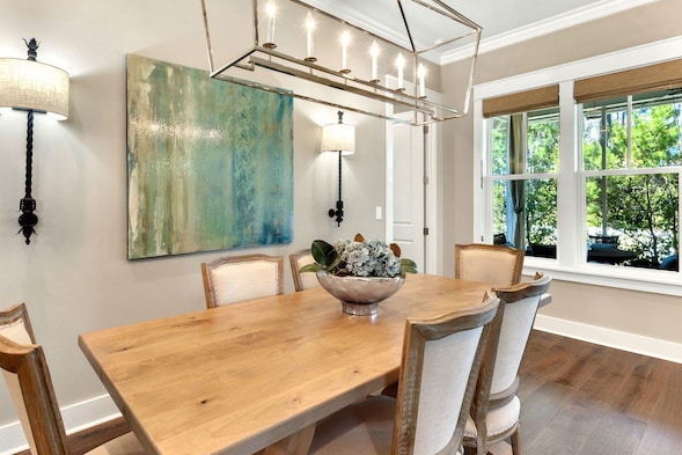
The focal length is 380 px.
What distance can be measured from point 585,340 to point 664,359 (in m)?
0.54

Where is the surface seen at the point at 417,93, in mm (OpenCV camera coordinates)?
(410, -723, 2060)

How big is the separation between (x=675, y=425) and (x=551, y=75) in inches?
116

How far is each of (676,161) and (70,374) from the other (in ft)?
14.7

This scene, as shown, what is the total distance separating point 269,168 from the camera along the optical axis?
2770mm

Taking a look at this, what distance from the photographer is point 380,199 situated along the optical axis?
3.72 meters

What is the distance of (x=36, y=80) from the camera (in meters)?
1.71

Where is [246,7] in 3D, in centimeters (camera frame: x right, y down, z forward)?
(-68, -157, 269)

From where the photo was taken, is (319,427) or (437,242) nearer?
(319,427)

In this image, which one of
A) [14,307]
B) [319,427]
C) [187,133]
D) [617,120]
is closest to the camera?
[14,307]

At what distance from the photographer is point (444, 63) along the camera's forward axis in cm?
447

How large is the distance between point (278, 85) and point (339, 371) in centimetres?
236

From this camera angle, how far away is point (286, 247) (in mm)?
2957

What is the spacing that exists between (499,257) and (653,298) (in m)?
1.71

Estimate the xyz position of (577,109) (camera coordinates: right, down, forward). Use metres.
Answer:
(2.19, -1.10, 3.59)

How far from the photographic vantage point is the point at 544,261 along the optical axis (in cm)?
387

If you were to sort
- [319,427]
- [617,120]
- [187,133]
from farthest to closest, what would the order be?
[617,120], [187,133], [319,427]

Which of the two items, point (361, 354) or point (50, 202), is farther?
point (50, 202)

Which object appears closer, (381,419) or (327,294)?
(381,419)

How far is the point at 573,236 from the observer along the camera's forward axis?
11.9 feet

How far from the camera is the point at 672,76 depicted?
10.0ft

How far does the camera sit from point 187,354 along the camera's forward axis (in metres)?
1.20

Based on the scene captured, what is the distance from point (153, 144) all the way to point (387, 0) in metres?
2.25
